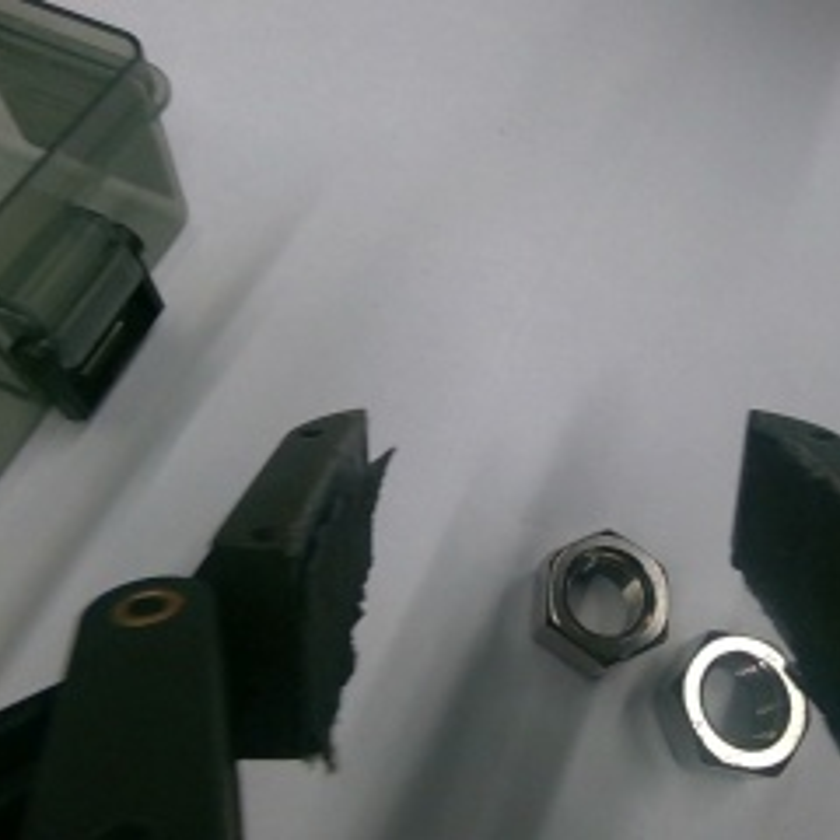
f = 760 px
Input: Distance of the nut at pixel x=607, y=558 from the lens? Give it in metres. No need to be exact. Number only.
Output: 0.13
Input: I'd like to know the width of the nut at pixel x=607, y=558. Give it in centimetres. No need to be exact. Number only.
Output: 2
